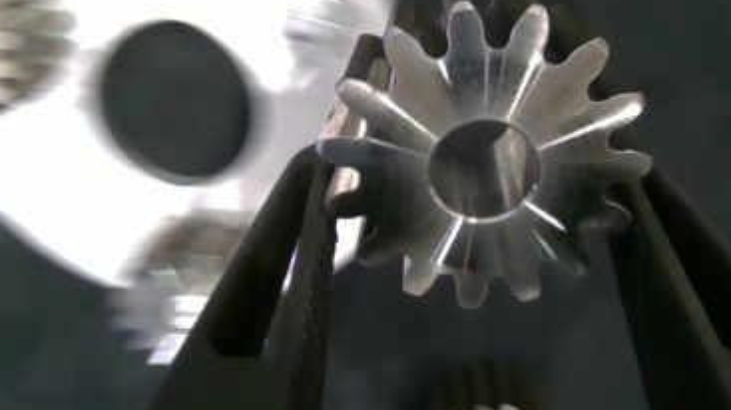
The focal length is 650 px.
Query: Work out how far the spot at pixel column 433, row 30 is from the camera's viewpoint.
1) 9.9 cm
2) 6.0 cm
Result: 1
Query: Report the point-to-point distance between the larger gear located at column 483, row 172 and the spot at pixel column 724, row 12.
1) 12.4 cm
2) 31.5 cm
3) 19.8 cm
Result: 1
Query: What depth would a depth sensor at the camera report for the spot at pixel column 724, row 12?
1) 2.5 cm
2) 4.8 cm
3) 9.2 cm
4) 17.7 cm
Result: 4
